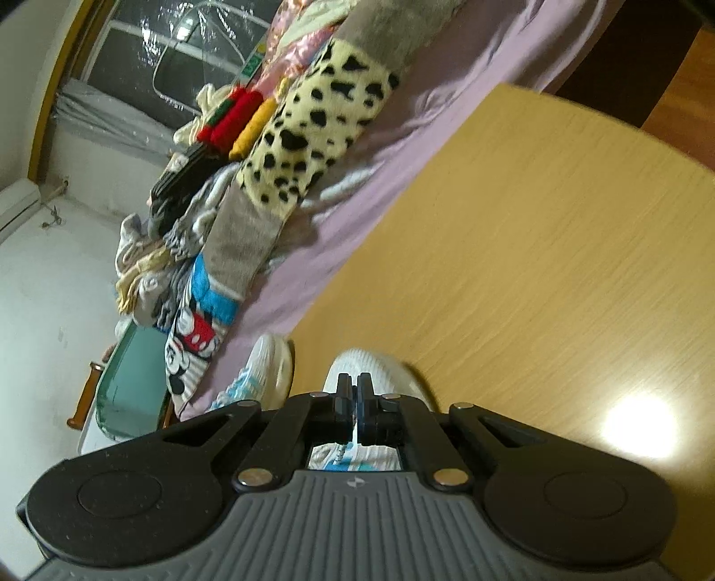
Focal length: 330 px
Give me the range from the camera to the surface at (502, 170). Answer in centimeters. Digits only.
27.3
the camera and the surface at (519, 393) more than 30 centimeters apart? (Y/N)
N.
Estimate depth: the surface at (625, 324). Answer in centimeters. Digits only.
13.7
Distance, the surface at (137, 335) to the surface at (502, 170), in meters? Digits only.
1.538
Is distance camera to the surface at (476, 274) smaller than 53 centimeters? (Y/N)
Y.
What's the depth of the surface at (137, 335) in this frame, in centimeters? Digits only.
128.8
